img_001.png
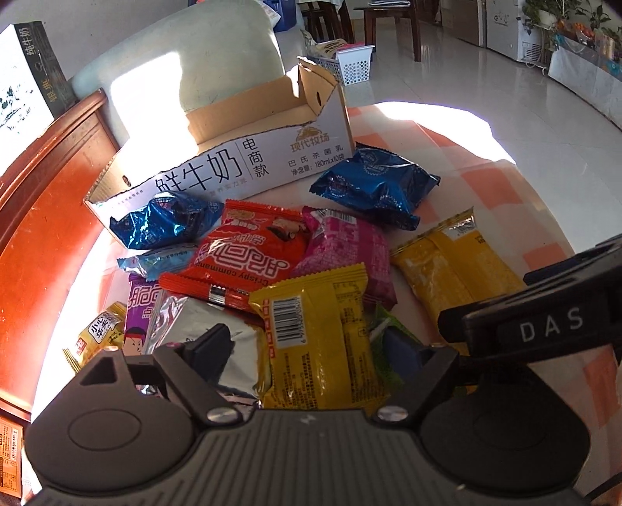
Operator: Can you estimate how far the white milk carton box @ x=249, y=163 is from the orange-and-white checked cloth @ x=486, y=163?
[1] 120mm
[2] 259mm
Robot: [2] 259mm
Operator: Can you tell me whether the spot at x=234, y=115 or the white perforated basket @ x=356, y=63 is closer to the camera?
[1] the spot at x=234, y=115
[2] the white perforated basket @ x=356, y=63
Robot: [1] the spot at x=234, y=115
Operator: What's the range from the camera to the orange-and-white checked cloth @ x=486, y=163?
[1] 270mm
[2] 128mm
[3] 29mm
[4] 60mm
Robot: [1] 270mm
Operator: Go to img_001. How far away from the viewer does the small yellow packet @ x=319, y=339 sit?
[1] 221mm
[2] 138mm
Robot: [2] 138mm
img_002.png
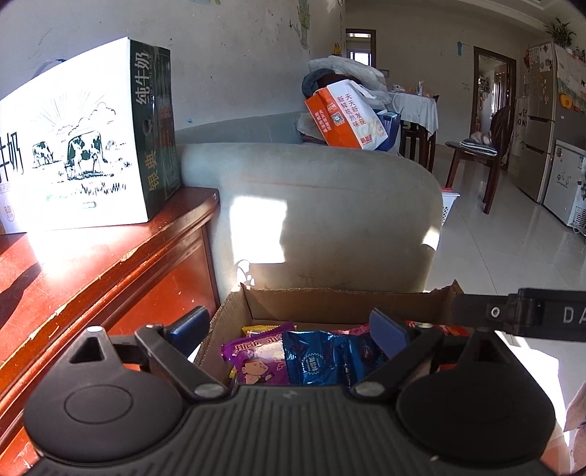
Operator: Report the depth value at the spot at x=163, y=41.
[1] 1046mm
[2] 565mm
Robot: [2] 565mm
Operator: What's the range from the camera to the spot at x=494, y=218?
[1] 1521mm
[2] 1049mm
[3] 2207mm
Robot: [1] 1521mm
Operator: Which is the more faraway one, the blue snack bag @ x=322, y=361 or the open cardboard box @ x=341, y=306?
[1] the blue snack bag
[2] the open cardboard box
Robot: [2] the open cardboard box
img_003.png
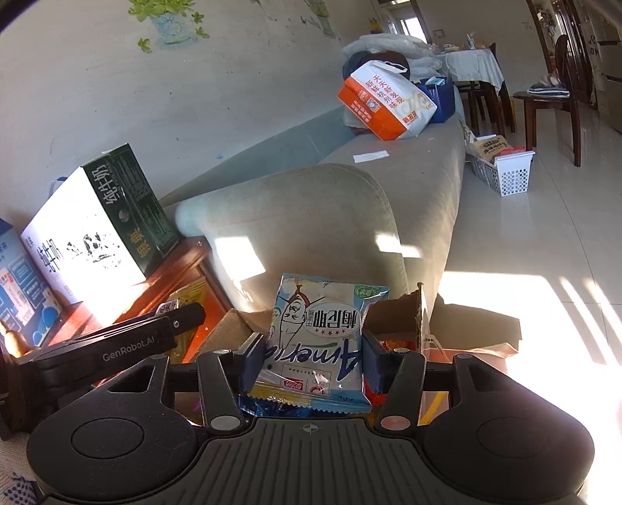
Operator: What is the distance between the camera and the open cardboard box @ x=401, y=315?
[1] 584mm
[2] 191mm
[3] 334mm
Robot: [3] 334mm
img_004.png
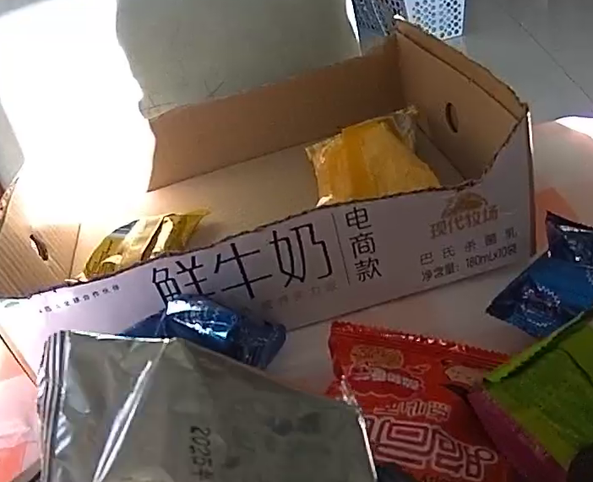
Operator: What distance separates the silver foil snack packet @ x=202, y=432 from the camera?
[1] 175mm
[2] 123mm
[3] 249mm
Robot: [2] 123mm
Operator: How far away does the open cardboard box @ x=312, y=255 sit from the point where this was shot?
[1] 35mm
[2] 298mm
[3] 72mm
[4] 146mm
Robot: [2] 298mm
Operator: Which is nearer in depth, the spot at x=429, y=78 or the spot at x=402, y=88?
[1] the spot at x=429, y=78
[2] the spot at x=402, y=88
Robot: [1] the spot at x=429, y=78
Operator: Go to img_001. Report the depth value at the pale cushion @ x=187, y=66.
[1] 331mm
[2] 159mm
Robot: [1] 331mm
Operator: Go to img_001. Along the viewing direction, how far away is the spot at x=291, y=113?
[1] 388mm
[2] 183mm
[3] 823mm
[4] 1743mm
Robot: [1] 388mm
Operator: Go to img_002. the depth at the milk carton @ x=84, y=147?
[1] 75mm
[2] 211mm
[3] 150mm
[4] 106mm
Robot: [2] 211mm
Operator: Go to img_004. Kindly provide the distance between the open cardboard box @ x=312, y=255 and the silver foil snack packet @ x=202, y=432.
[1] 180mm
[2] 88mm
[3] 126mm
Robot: [1] 180mm
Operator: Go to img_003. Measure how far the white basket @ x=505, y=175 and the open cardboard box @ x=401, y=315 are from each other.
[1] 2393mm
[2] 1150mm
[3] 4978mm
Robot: [2] 1150mm
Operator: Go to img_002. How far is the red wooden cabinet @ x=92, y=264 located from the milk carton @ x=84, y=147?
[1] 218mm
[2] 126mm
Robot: [2] 126mm
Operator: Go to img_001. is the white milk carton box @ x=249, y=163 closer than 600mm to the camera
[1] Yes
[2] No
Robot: [1] Yes
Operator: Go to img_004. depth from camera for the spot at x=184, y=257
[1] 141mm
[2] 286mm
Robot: [2] 286mm
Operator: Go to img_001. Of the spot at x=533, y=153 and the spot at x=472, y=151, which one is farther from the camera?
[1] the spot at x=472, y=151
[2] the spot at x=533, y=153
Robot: [2] the spot at x=533, y=153
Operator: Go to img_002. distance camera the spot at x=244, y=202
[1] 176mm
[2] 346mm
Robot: [2] 346mm
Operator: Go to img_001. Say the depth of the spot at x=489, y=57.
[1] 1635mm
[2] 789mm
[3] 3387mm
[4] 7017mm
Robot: [1] 1635mm
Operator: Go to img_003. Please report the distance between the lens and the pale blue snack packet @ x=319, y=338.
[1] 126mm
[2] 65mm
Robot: [1] 126mm
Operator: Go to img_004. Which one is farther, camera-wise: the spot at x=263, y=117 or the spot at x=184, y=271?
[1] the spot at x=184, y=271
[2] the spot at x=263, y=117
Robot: [2] the spot at x=263, y=117
